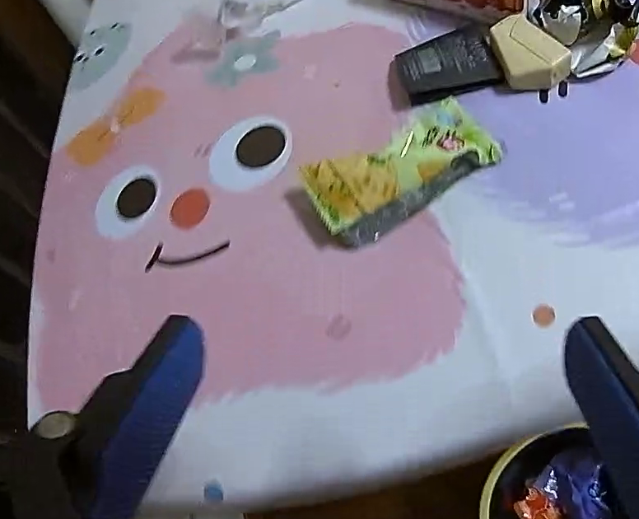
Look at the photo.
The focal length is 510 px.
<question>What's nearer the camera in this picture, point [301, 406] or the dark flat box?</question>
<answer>point [301, 406]</answer>
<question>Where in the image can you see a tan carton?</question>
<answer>[528, 49]</answer>
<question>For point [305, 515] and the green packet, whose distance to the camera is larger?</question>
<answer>point [305, 515]</answer>
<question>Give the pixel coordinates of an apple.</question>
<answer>apple not found</answer>
